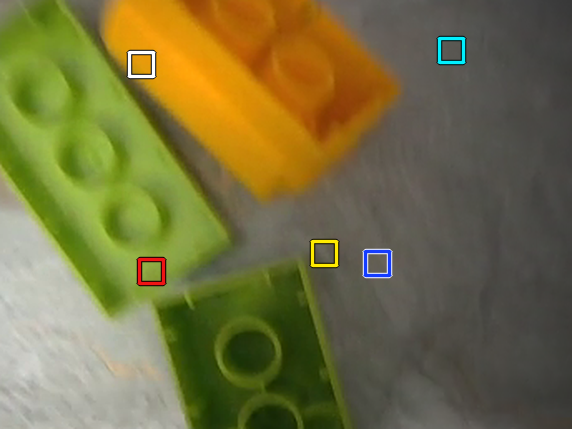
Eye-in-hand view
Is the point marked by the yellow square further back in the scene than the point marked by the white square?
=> yes
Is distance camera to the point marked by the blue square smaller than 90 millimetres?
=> no
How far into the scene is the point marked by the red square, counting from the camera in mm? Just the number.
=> 144
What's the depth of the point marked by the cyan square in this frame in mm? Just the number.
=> 150
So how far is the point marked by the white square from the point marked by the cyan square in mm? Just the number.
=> 69
